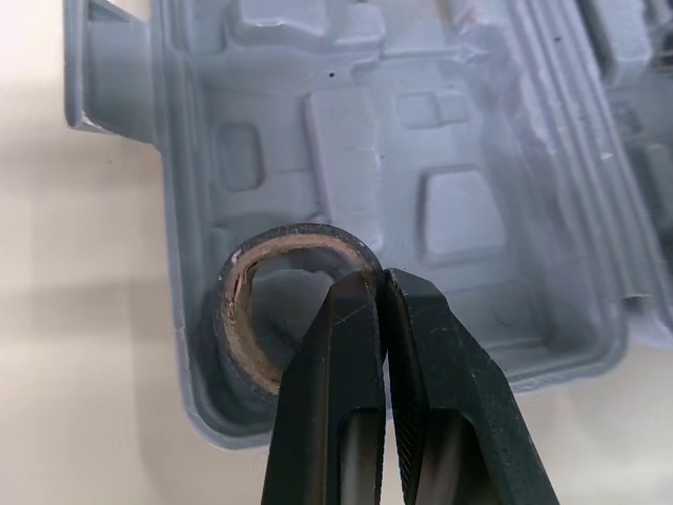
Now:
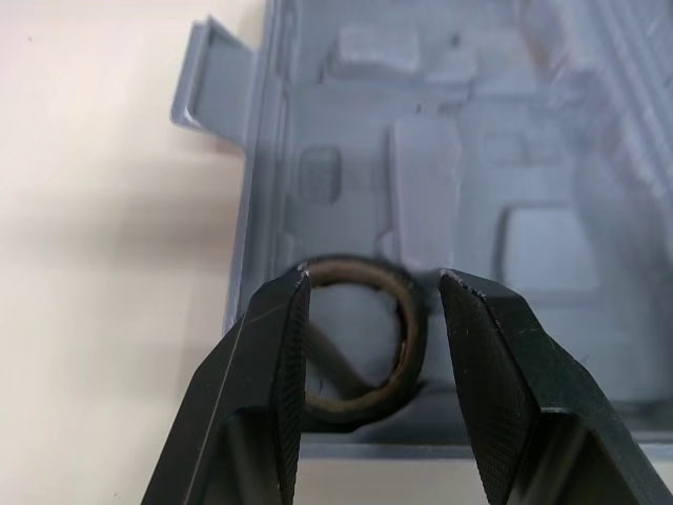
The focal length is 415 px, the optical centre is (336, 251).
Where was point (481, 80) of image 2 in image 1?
[390, 37]
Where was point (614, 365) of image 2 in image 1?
[521, 307]
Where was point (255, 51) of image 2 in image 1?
[145, 21]
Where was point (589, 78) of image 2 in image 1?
[491, 31]
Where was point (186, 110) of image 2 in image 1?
[83, 114]
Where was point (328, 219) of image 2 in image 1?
[256, 204]
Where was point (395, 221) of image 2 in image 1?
[323, 201]
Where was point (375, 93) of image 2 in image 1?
[285, 58]
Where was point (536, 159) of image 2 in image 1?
[448, 119]
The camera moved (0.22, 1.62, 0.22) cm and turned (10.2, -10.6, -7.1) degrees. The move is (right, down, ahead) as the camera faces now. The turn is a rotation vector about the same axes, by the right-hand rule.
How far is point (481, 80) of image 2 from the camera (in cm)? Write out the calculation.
Same point in image 1: (390, 37)
Lens distortion: small
Without the rotation = (390, 37) rotated by (-10.2, 10.6, 7.1) degrees = (486, 129)
Shift in y = 129 - 80 = 49 px
Pixels from centre = 129 - 251 = -122 px
Depth = (focal length * move down - pixels from centre * move ahead) / shift = (415 * 1.62 - (-122) * 0.22) / 49 = (672.3 - (-26.84)) / 49 = 699.14 / 49 = 14.3 cm
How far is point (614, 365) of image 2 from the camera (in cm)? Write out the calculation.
Same point in image 1: (521, 307)
Lens distortion: small
Without the rotation = (521, 307) rotated by (-10.2, 10.6, 7.1) degrees = (620, 428)
Shift in y = 428 - 365 = 63 px
Pixels from centre = 428 - 251 = 177 px
Depth = (focal length * move down - pixels from centre * move ahead) / shift = (415 * 1.62 - 177 * 0.22) / 63 = (672.3 - 38.94) / 63 = 633.36 / 63 = 10.1 cm
